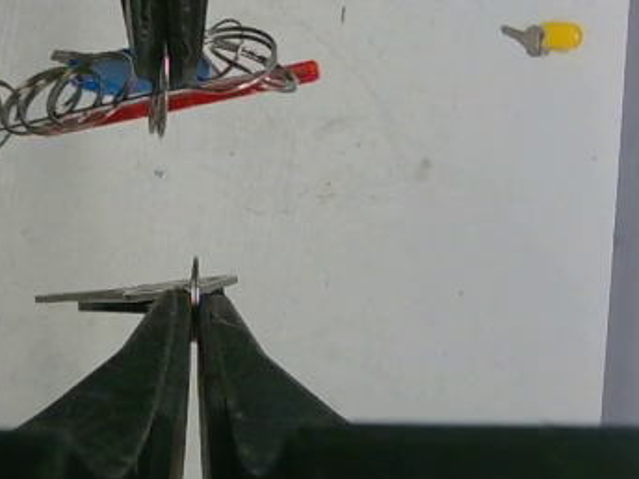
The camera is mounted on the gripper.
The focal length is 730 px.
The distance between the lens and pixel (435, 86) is 56.9 centimeters.
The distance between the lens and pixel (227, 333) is 11.7 centimeters.
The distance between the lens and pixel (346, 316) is 50.9 centimeters.
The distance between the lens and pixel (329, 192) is 50.0 centimeters.
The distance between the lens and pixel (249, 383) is 9.5 centimeters.
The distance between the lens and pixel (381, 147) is 53.2 centimeters.
